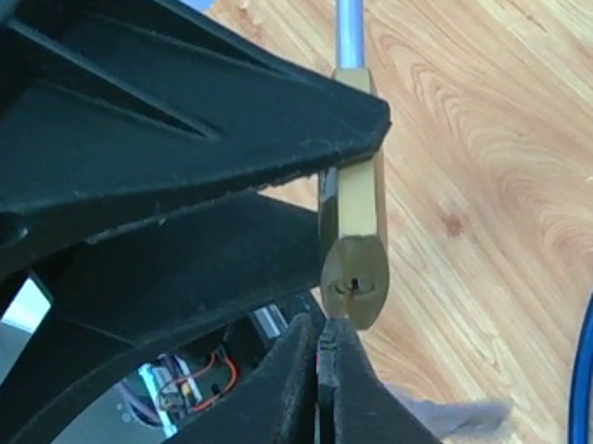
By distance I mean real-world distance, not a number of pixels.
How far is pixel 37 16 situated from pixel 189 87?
0.113 feet

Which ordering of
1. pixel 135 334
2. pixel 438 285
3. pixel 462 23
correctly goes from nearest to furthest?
1. pixel 135 334
2. pixel 438 285
3. pixel 462 23

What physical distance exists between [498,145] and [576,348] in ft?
0.489

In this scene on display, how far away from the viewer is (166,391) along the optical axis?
0.611 m

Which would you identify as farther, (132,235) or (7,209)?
(132,235)

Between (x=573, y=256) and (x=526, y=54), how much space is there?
5.98 inches

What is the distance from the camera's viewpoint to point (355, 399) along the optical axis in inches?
3.91

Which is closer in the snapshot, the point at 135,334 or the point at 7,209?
the point at 7,209

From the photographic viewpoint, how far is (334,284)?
0.579 feet

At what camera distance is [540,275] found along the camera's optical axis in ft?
1.527

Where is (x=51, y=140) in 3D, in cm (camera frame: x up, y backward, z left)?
(1.7, -15.9, 5.0)

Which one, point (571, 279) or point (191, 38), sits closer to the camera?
point (191, 38)

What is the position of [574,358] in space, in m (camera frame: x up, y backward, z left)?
(-0.083, -0.439, -0.170)

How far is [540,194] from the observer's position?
18.91 inches

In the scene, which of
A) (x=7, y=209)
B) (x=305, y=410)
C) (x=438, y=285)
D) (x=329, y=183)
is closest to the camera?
(x=305, y=410)

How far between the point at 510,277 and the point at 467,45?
0.590 ft

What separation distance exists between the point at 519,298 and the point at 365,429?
40.5 cm

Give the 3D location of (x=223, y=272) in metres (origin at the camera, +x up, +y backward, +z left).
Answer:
(-0.014, -0.213, 0.020)

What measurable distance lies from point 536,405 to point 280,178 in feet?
1.134

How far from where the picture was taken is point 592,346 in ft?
1.406

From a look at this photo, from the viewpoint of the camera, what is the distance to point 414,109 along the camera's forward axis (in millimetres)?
555

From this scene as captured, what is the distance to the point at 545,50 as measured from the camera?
0.507 m

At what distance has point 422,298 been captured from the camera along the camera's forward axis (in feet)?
1.665
